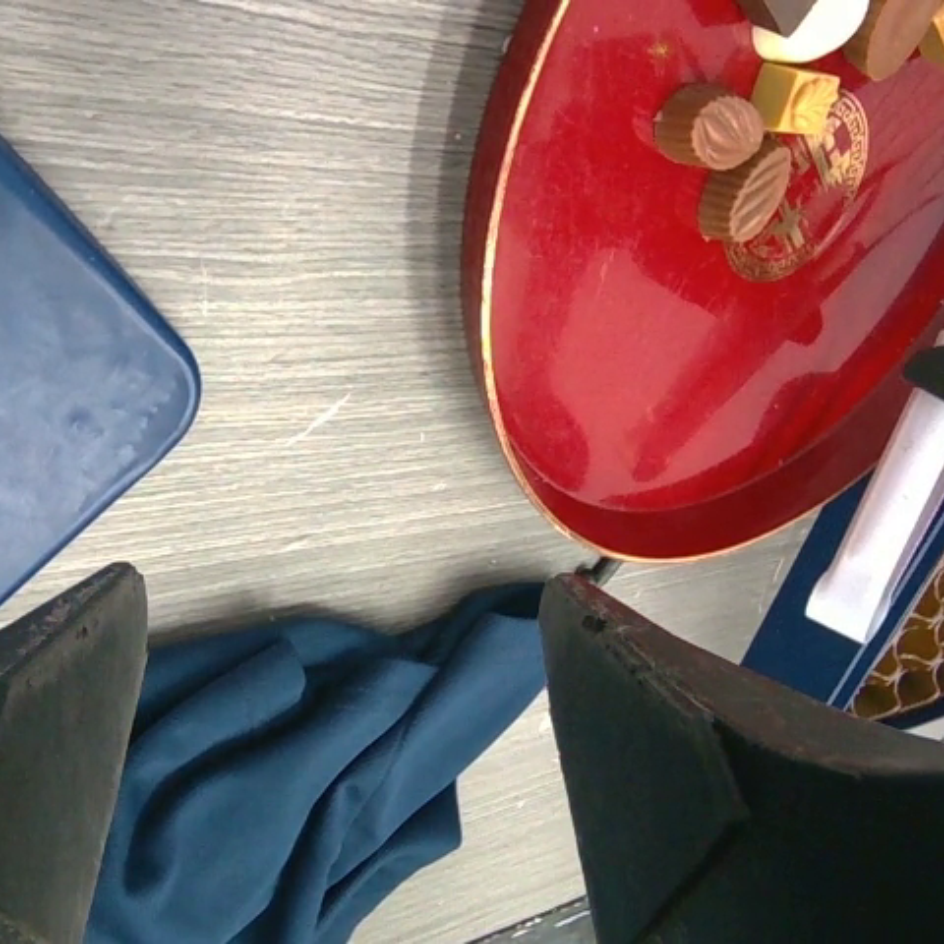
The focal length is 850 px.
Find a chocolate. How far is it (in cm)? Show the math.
Location: (710, 128)
Edges: (655, 126), (764, 126)
Apparent span = 764 - 655 = 109 px
True span ≈ 3.5 cm
Distance = focal length × true span / apparent span = 850 × 3.5 / 109 = 27.3 cm
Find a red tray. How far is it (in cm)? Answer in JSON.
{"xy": [687, 358], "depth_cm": 33.5}
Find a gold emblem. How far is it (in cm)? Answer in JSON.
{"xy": [830, 156], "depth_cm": 30.9}
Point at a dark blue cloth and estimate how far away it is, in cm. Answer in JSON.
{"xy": [315, 722], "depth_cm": 30.0}
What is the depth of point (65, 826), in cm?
10.6
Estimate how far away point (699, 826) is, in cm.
8.1
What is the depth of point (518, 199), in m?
0.260
